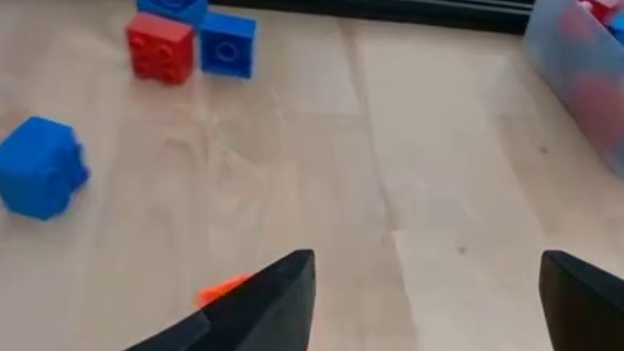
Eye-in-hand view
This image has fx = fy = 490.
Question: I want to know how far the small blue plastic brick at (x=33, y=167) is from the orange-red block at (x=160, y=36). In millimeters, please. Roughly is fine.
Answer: around 108 mm

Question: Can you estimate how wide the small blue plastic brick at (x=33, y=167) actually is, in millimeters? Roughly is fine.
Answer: around 41 mm

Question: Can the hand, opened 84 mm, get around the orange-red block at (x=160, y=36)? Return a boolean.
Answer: true

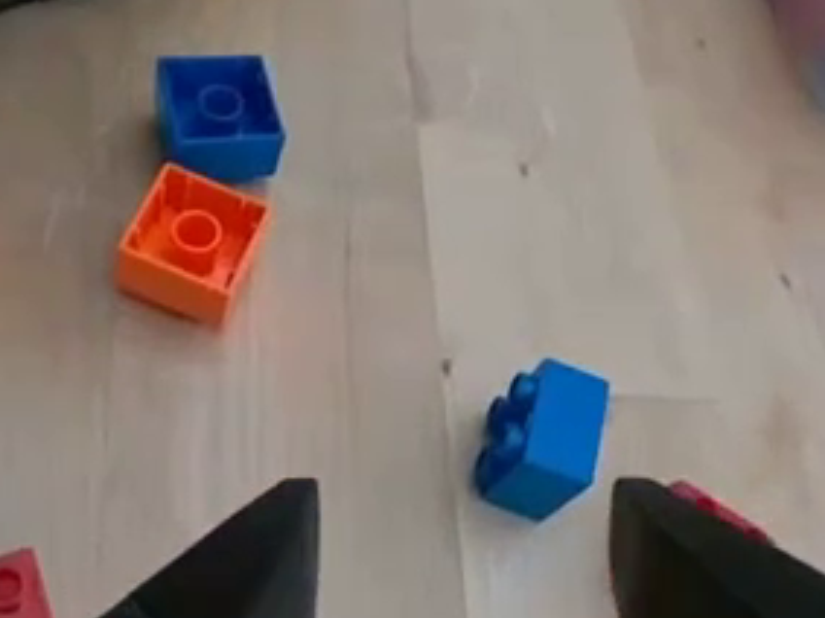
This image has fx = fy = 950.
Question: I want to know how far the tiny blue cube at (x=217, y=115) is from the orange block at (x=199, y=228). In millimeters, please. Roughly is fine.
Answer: around 42 mm

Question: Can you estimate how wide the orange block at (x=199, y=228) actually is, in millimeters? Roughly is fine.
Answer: around 33 mm

